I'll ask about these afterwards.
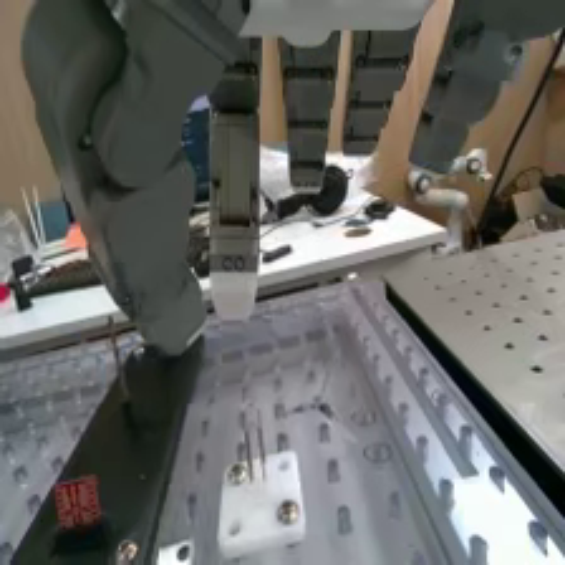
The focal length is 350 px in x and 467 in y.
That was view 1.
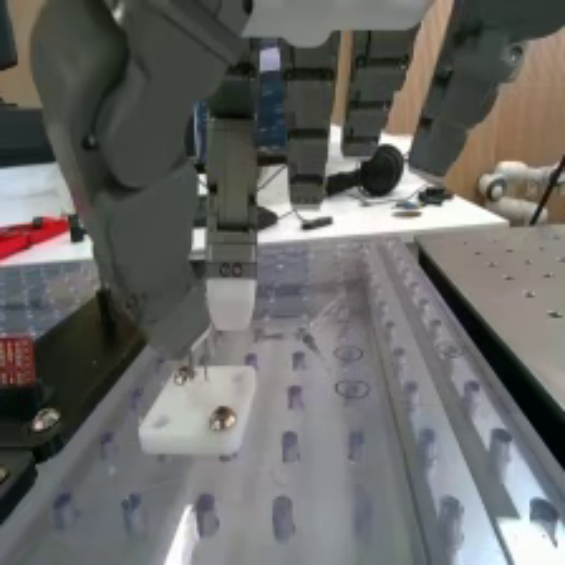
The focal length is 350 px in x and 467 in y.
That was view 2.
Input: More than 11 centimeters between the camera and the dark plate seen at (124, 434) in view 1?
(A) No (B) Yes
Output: B
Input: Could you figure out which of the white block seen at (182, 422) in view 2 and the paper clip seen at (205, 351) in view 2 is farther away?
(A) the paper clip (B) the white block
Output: A
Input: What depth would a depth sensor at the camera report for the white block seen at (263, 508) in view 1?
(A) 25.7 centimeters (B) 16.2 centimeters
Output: B
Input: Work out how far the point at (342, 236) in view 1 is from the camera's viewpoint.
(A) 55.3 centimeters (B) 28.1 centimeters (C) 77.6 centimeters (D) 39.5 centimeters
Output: C
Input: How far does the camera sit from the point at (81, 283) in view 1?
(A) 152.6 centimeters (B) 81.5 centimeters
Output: B
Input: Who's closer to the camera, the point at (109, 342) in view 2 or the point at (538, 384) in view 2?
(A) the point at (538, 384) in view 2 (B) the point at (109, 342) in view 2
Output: A
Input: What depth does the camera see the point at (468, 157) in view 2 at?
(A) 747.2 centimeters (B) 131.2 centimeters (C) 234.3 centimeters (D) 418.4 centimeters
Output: C
